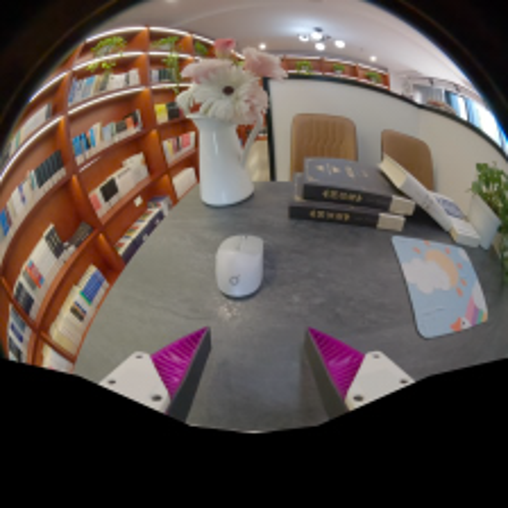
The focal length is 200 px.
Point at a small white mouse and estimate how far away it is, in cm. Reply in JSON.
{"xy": [239, 259], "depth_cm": 25.2}
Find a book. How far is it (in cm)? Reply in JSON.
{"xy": [298, 207], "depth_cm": 34.5}
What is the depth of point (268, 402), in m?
0.154
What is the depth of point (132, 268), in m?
0.311
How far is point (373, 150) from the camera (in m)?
1.043
